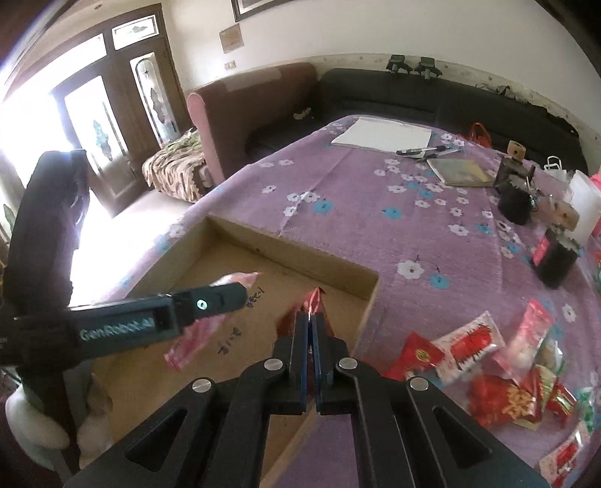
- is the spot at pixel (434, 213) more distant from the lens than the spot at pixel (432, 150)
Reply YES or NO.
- NO
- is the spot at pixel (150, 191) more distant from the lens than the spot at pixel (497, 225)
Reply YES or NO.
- YES
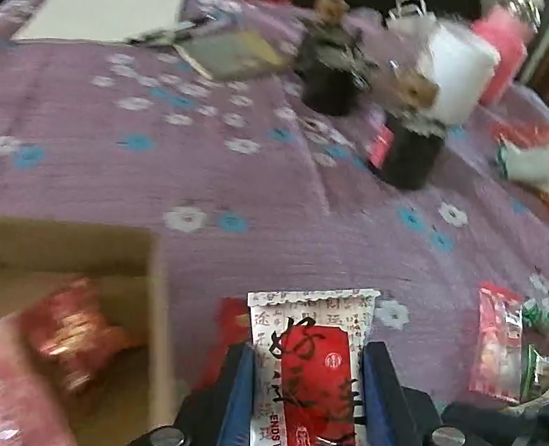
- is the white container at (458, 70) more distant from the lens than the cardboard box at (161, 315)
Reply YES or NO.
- YES
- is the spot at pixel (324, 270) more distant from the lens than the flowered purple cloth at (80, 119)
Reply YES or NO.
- NO
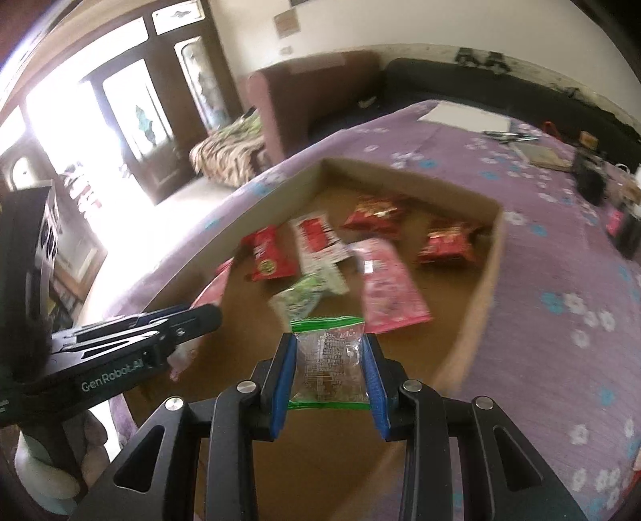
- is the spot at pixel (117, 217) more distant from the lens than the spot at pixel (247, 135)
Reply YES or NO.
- YES
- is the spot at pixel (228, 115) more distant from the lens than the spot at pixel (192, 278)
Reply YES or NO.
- YES
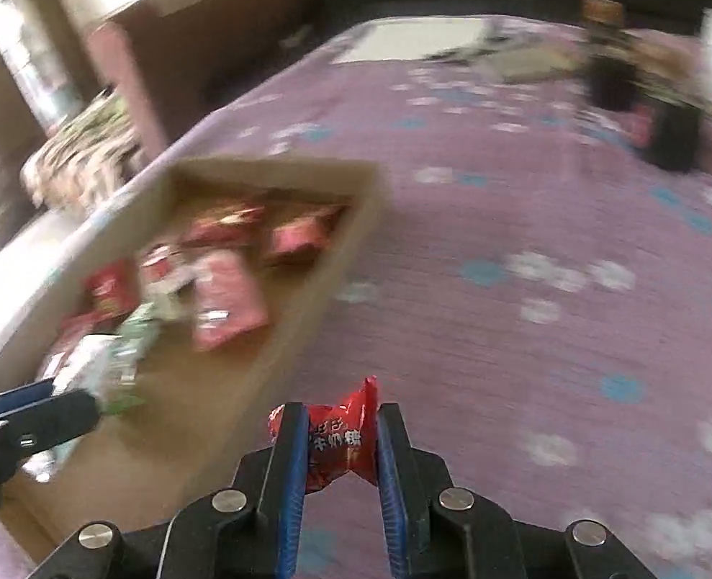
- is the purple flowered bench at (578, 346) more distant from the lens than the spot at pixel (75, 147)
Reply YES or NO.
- NO
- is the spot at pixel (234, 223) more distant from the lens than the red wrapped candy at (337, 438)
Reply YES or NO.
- YES
